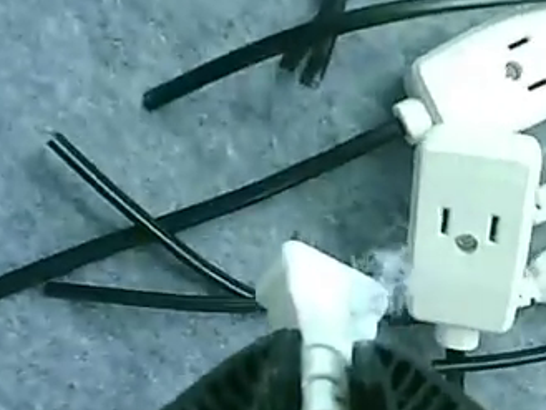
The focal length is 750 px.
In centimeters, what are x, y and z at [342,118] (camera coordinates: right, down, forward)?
(2.0, -2.5, 21.3)

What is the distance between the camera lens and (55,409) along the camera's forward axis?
0.673 feet

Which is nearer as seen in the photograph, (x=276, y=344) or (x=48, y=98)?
(x=276, y=344)

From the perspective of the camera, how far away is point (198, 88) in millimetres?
200

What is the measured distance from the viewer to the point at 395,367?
0.117m

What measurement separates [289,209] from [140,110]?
0.158 ft

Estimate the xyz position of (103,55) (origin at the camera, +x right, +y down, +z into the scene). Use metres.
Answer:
(-0.044, -0.040, 0.209)

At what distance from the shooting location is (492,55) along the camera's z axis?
19.6 cm

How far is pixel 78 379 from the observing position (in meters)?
0.206

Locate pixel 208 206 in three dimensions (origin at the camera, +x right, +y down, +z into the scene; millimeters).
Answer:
(-17, 0, 205)

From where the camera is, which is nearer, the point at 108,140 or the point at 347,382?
the point at 347,382

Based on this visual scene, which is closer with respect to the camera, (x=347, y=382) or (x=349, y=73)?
(x=347, y=382)

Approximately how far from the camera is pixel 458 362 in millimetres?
201

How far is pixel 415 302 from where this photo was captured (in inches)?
7.57

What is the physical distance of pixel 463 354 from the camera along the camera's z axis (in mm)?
202

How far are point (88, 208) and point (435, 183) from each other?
0.302 feet

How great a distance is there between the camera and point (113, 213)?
0.682ft

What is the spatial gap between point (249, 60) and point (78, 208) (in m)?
0.061

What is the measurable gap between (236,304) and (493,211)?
0.073 m
